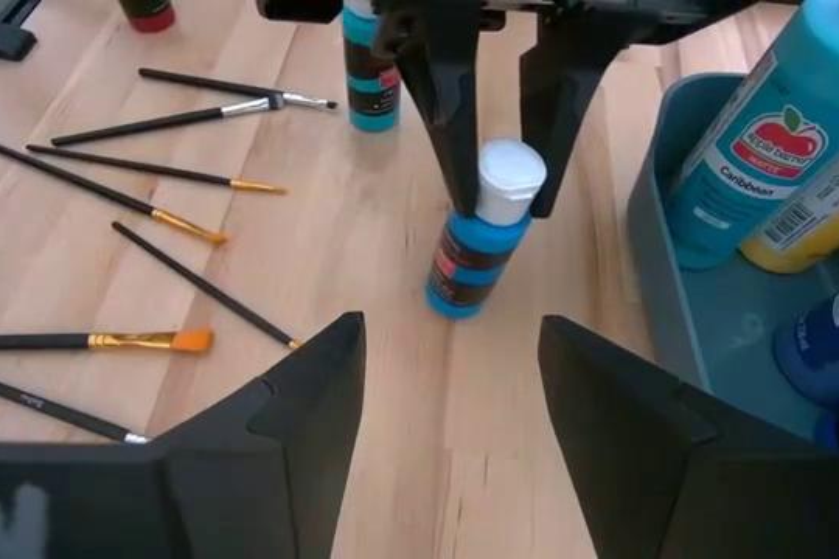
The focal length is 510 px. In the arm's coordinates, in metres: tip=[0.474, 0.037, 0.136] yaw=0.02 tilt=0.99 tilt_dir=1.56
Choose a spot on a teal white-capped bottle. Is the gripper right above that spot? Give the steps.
Teal white-capped bottle: at (830, 78)
Spot straight below the gripper: (423, 507)
Gap right in the image ≈ 0.139 m
Gap up in the image ≈ 0.115 m
Image right, in the arm's axes = (cos(yaw), sin(yaw)) = (cos(0.02), sin(0.02)) = (1.000, 0.020)
Image up, in the arm's axes = (-sin(yaw), cos(yaw)) = (-0.020, 1.000)
Move = gap right × image right + gap up × image up = 0.139 × (1.000, 0.020) + 0.115 × (-0.020, 1.000) = (0.137, 0.118) m
Target = tip + move = (0.474, 0.037) + (0.137, 0.118) = (0.611, 0.155) m
Length of the move = √(0.137² + 0.118²) = 0.181 m
Lined up (within 0.02 m)? 0.181 ≥ 0.02, so no
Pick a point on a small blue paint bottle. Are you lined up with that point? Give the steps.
Small blue paint bottle: at (477, 243)
Spot straight below the gripper: (423, 507)
Gap right in the image ≈ 0.019 m
Gap up in the image ≈ 0.086 m
Image right, in the arm's axes = (cos(yaw), sin(yaw)) = (cos(0.02), sin(0.02)) = (1.000, 0.020)
Image up, in the arm's axes = (-sin(yaw), cos(yaw)) = (-0.020, 1.000)
Move = gap right × image right + gap up × image up = 0.019 × (1.000, 0.020) + 0.086 × (-0.020, 1.000) = (0.017, 0.086) m
Target = tip + move = (0.474, 0.037) + (0.017, 0.086) = (0.491, 0.123) m
Length of the move = √(0.017² + 0.086²) = 0.088 m
Lined up (within 0.02 m)? 0.088 ≥ 0.02, so no
